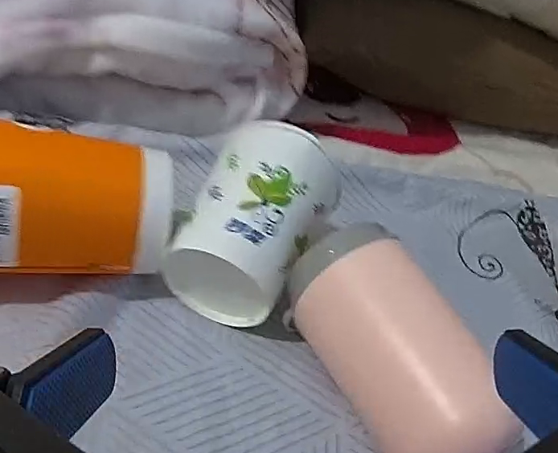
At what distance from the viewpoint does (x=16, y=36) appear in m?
0.32

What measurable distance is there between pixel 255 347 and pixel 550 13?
0.39m

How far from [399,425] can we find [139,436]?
10.6 cm

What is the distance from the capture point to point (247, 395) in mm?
264

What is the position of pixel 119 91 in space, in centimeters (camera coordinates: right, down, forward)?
(-10.2, -8.4, 36.5)

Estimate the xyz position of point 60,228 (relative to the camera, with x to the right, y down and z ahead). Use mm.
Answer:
(-94, 2, 247)

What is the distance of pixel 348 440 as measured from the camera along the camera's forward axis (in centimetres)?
25.7

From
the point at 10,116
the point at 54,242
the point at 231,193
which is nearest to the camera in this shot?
the point at 54,242

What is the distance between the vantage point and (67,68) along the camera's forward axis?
0.35 metres

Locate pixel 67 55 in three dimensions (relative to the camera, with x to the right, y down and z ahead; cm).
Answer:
(-12.9, -10.2, 33.9)

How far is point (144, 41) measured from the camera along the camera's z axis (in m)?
0.33

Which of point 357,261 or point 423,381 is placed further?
point 357,261

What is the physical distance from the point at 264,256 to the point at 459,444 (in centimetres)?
11.4

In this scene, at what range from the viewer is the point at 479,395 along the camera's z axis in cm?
22.2

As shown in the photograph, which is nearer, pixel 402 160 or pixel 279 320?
pixel 279 320

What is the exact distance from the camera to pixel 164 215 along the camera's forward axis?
0.867 ft

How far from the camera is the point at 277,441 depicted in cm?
25.0

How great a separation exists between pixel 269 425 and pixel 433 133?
13.66 inches

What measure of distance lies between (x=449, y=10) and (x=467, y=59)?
0.05 m

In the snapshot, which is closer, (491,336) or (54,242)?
(54,242)

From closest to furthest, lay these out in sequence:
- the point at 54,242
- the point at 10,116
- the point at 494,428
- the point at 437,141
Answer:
the point at 494,428, the point at 54,242, the point at 10,116, the point at 437,141

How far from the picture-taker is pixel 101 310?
0.893 ft

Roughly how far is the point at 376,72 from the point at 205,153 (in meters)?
0.19
